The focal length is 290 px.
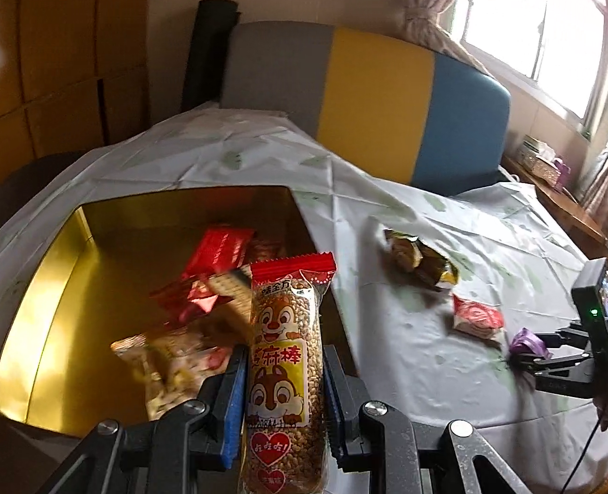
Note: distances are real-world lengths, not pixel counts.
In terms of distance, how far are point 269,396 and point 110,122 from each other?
1321mm

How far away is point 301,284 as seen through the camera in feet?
0.394

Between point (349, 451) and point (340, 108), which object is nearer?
point (349, 451)

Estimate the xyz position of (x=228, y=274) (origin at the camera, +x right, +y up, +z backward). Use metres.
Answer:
(-0.066, -0.024, -0.247)

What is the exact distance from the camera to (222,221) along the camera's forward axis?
1.172 feet

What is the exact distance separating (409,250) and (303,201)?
17.1cm

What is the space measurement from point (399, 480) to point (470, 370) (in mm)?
255

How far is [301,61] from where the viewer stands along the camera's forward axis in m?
0.880

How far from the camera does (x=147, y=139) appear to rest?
0.605 m

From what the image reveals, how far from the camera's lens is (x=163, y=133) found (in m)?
0.636

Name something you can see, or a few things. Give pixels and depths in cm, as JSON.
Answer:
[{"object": "bar", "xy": [285, 386], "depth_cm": 8.7}, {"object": "gold box", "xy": [50, 306], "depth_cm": 20.6}, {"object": "snacks", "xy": [191, 306], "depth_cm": 19.6}]

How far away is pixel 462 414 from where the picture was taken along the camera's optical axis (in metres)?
0.199

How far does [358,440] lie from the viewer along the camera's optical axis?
65 millimetres

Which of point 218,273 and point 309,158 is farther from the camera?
point 309,158

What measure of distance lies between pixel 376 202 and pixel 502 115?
0.946m

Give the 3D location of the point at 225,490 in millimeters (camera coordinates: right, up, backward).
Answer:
(-50, -161, -137)

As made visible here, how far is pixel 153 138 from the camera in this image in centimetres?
61.0

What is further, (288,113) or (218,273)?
(288,113)
